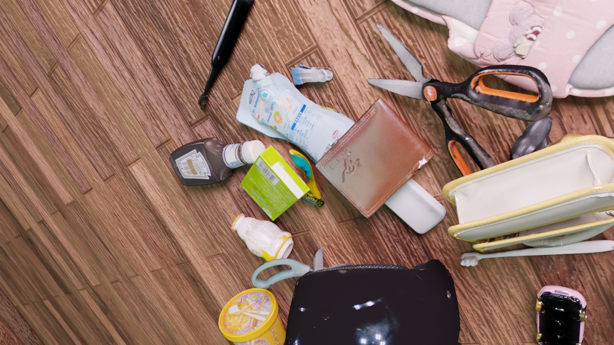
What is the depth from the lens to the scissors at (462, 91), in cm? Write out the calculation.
Opposite edges: (368, 79), (550, 131)
Real span parallel to the image plane: about 20.3 cm
Apparent span = sqrt((550 - 368)^2 + (131 - 79)^2) = 189 px
Focal length: about 440 px
Depth = focal length * real span / apparent span = 440 * 20.3 / 189 = 47.3 cm
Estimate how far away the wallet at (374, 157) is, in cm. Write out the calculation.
Opposite edges: (409, 125), (341, 193)
Real span parallel to the image plane: about 12.2 cm
Apparent span = sqrt((409 - 341)^2 + (193 - 125)^2) = 96 px
Depth = focal length * real span / apparent span = 440 * 12.2 / 96 = 55.9 cm
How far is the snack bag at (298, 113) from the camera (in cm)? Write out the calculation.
Opposite edges: (245, 81), (344, 134)
Real span parallel to the image plane: about 15.9 cm
Apparent span = sqrt((344 - 245)^2 + (134 - 81)^2) = 112 px
Depth = focal length * real span / apparent span = 440 * 15.9 / 112 = 62.5 cm
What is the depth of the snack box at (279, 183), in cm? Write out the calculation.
Opposite edges: (259, 154), (299, 199)
Real span parallel to the image plane: about 9.3 cm
Apparent span = sqrt((299 - 259)^2 + (199 - 154)^2) = 60 px
Depth = focal length * real span / apparent span = 440 * 9.3 / 60 = 68.2 cm
